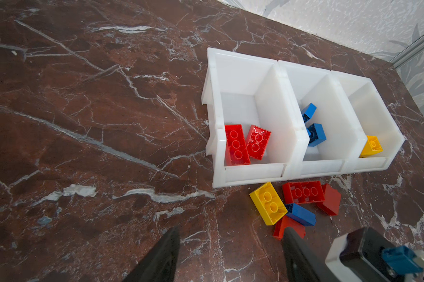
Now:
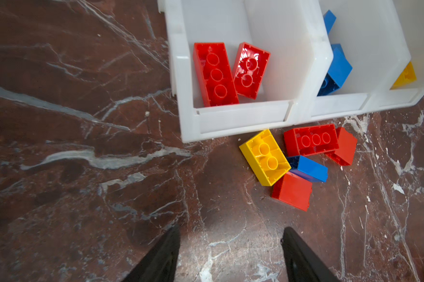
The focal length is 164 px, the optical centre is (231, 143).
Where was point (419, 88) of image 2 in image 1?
[385, 156]
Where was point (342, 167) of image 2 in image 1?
[331, 217]
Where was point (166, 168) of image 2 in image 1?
[197, 206]
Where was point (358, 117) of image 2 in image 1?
[342, 176]
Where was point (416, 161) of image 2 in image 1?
[401, 217]
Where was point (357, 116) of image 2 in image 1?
[341, 176]
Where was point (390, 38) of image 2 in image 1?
[350, 125]
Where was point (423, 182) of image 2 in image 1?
[411, 238]
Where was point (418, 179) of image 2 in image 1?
[405, 234]
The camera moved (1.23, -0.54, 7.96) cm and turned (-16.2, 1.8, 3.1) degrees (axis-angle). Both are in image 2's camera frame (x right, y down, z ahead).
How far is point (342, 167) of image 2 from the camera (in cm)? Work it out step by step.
In image 1: (331, 217)
Lens distortion: small, but non-square pixels can throw off triangulation
Estimated depth ≈ 23.0 cm
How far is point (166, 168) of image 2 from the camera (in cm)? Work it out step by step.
In image 1: (197, 206)
Lens distortion: small, but non-square pixels can throw off triangulation
Estimated depth ≈ 15.7 cm
